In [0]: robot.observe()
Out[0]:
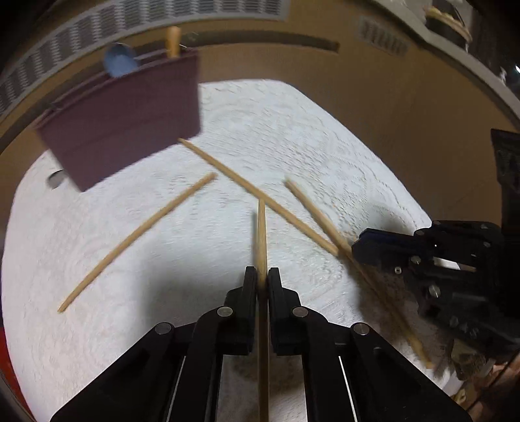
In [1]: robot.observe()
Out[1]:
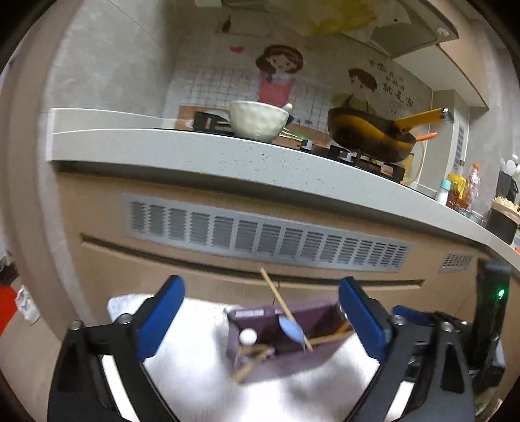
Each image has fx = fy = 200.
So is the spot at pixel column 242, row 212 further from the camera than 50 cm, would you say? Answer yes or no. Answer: No
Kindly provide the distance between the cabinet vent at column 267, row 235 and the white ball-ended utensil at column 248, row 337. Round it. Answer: Approximately 16 cm
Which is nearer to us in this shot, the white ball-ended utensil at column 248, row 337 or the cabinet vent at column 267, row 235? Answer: The white ball-ended utensil
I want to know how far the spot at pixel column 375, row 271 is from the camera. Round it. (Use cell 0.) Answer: Approximately 14 cm
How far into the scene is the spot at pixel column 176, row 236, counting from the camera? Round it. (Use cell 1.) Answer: Approximately 31 cm
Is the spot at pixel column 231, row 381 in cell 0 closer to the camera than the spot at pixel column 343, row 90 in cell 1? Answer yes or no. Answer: Yes
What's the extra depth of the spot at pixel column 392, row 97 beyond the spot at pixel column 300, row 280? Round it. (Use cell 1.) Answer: Approximately 34 cm
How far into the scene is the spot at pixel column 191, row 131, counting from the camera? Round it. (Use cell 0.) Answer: Approximately 20 cm
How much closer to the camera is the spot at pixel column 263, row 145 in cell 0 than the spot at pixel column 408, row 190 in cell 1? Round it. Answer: 7 cm
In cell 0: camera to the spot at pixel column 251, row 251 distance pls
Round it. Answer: Approximately 15 cm
